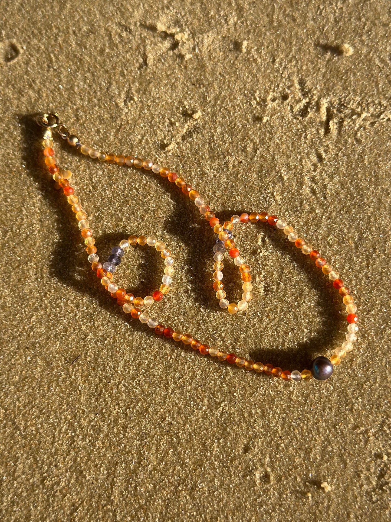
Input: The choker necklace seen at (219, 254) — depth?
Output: around 7.5 in
